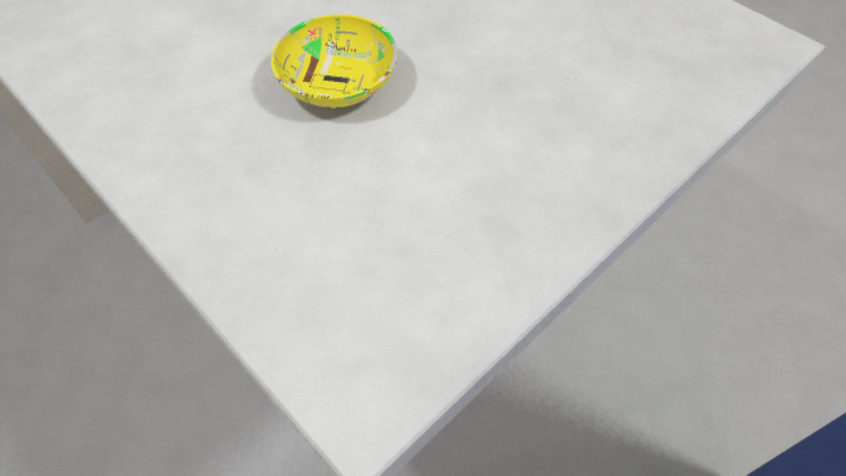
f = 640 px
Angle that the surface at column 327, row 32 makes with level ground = 58 deg
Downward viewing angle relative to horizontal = 56 deg
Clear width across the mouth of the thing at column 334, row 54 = 9.5 cm
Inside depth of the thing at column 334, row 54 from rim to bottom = 2.5 cm
